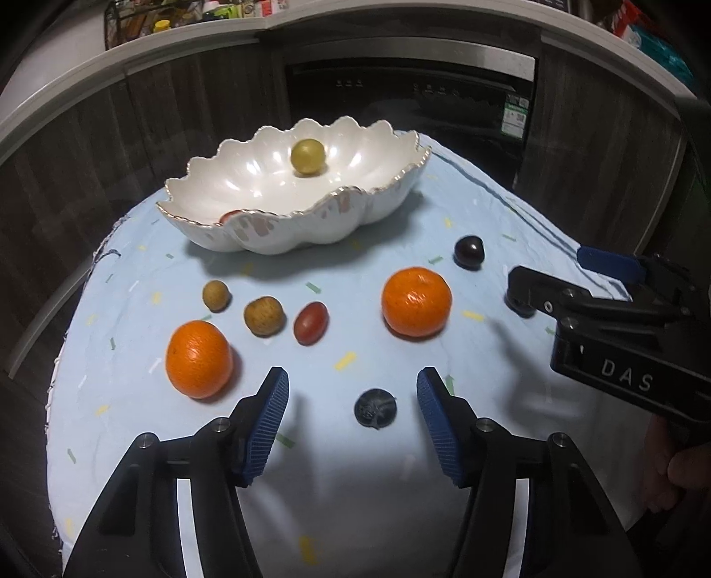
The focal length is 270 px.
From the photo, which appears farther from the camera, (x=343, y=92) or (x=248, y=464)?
(x=343, y=92)

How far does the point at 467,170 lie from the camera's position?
1.077 ft

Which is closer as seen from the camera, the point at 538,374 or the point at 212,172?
the point at 538,374

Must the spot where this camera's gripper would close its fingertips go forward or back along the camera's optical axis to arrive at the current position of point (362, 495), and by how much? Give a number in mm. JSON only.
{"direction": "back", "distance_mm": 20}

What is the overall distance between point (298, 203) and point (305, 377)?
7.97 inches

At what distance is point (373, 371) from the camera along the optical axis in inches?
6.22

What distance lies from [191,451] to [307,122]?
417mm

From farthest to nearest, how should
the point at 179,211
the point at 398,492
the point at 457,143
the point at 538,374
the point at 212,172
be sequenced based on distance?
the point at 457,143, the point at 212,172, the point at 179,211, the point at 538,374, the point at 398,492

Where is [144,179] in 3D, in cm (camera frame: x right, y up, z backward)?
(-44.0, 26.7, -41.9)

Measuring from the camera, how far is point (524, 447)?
63 millimetres

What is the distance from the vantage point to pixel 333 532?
0.098 metres

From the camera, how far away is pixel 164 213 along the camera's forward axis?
194mm

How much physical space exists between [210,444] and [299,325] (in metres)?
0.108

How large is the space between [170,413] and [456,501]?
0.177m

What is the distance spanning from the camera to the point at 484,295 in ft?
0.622

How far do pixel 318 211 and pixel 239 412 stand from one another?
131 millimetres

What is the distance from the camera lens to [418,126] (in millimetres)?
477

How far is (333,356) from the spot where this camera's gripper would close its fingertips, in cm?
3.7

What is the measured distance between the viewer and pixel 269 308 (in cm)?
17.0

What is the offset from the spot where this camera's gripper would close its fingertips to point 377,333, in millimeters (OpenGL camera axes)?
(19, 15, -45)

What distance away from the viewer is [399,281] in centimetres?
16.1

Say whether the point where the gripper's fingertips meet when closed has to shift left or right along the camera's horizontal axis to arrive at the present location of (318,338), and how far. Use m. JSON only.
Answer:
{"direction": "left", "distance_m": 0.019}

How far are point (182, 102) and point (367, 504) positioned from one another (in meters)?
0.714

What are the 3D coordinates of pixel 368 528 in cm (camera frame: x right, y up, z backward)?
(1.0, -10.9, -9.9)

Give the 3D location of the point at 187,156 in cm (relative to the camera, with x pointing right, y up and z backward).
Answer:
(-37.3, 33.9, -48.3)

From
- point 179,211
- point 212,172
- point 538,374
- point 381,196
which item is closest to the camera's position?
point 538,374

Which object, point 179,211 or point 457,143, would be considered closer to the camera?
point 179,211
